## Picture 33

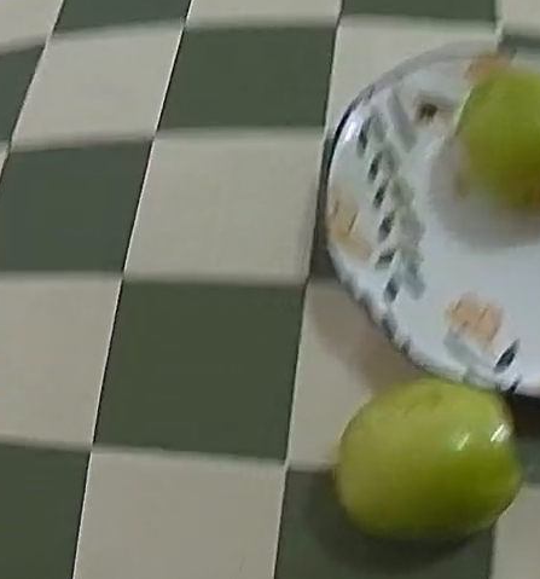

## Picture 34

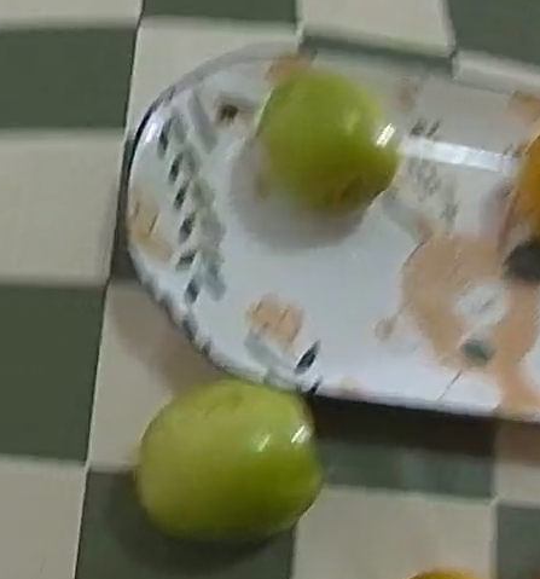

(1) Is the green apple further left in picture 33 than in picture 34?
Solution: no
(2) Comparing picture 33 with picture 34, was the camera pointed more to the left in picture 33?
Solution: yes
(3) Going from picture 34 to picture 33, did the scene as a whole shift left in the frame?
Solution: no
